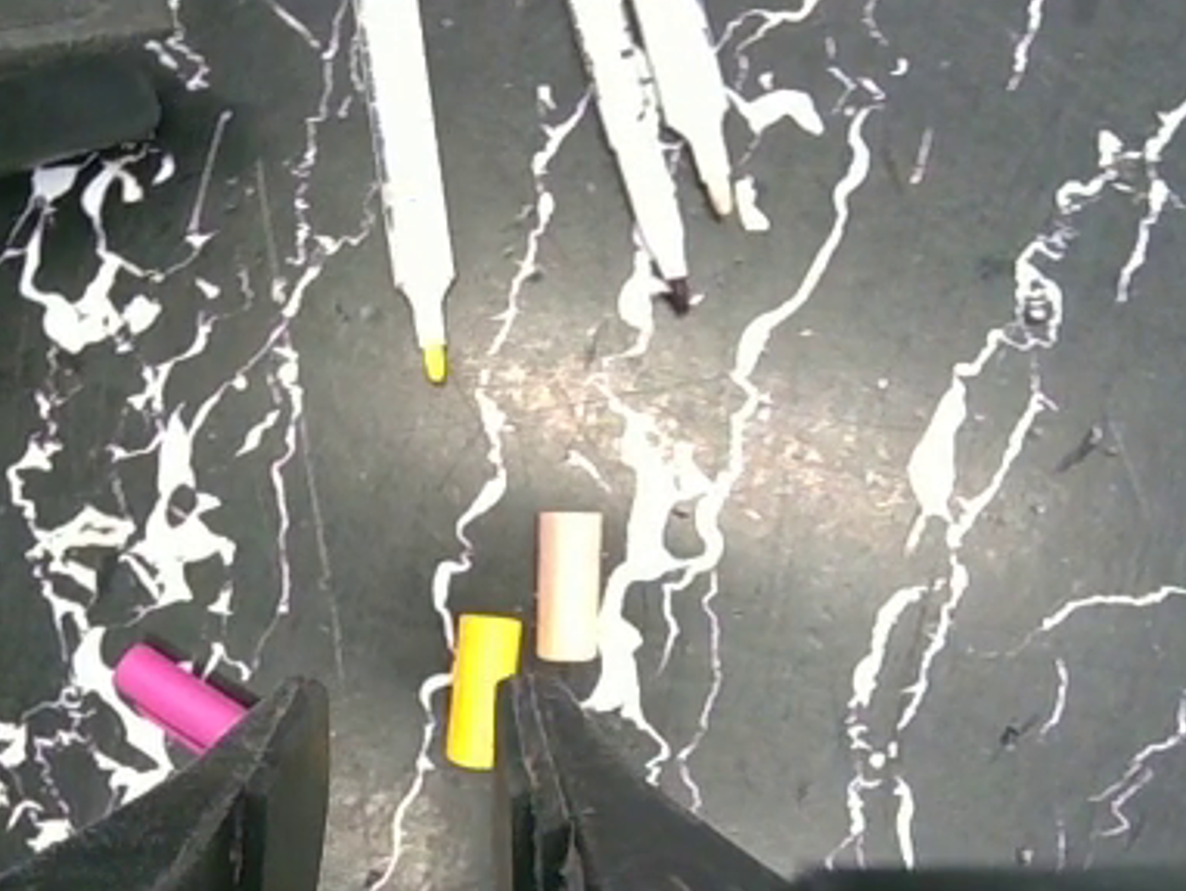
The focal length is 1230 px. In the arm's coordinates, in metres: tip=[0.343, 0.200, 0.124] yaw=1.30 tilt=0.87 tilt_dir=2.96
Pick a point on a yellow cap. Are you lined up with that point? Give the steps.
Yellow cap: at (488, 641)
Where the gripper would land, going straight down: (476, 637)
Gap right in the image ≈ 0.002 m
Gap up in the image ≈ -0.001 m
Image right, in the arm's axes = (cos(yaw), sin(yaw)) = (cos(1.30), sin(1.30)) = (0.267, 0.964)
Image up, in the arm's axes = (-sin(yaw), cos(yaw)) = (-0.964, 0.267)
Move = gap right × image right + gap up × image up = 0.002 × (0.267, 0.964) + (-0.001) × (-0.964, 0.267) = (0.001, 0.002) m
Goal = tip + move = (0.343, 0.200) + (0.001, 0.002) = (0.344, 0.202) m
Distance to move = √(0.001² + 0.002²) = 0.002 m
Lined up (within 0.02 m)? 0.002 < 0.02, so yes
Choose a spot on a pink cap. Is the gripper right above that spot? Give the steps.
Pink cap: at (150, 681)
Where the gripper would land, going straight down: (476, 637)
Gap right in the image ≈ -0.067 m
Gap up in the image ≈ -0.010 m
Image right, in the arm's axes = (cos(yaw), sin(yaw)) = (cos(1.30), sin(1.30)) = (0.267, 0.964)
Image up, in the arm's axes = (-sin(yaw), cos(yaw)) = (-0.964, 0.267)
Move = gap right × image right + gap up × image up = -0.067 × (0.267, 0.964) + (-0.010) × (-0.964, 0.267) = (-0.008, -0.067) m
Goal = tip + move = (0.343, 0.200) + (-0.008, -0.067) = (0.335, 0.133) m
Distance to move = √((-0.008)² + (-0.067)²) = 0.067 m
Lined up (within 0.02 m)? 0.067 ≥ 0.02, so no
